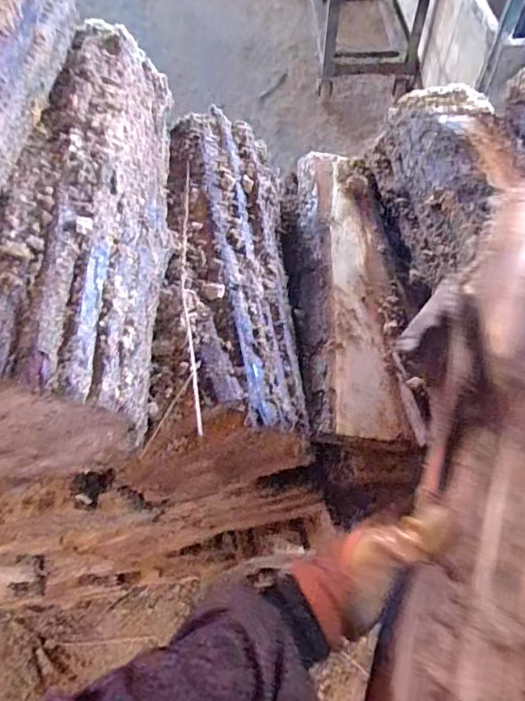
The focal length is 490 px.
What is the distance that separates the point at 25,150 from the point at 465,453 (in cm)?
45.7

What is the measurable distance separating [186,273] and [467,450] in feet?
1.009

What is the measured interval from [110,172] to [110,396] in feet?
0.781

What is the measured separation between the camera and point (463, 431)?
350mm

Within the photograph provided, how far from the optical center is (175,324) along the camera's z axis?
44.7 centimetres

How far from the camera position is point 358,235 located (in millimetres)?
633

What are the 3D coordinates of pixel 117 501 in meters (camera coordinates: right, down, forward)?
(-0.143, 0.149, 0.475)

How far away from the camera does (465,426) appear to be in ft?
1.148

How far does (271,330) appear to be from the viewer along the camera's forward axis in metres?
0.478

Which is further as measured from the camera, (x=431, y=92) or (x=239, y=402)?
(x=431, y=92)

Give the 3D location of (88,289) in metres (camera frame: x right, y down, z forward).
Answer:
(-0.132, -0.046, 0.371)

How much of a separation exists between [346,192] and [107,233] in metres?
0.408

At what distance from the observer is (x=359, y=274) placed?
576mm

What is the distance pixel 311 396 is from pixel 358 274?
19.2 centimetres

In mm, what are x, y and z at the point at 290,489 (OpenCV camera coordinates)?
(31, 154, 537)

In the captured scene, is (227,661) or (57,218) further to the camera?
(57,218)

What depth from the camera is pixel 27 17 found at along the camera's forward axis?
0.492 metres

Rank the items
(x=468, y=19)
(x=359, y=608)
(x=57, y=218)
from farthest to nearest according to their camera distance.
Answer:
(x=468, y=19), (x=57, y=218), (x=359, y=608)

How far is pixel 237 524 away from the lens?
0.583m

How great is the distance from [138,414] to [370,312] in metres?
0.285

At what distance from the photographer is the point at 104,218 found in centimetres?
42.0

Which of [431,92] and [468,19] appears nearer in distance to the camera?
[431,92]

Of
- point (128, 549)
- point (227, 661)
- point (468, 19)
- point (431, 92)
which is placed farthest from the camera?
point (468, 19)
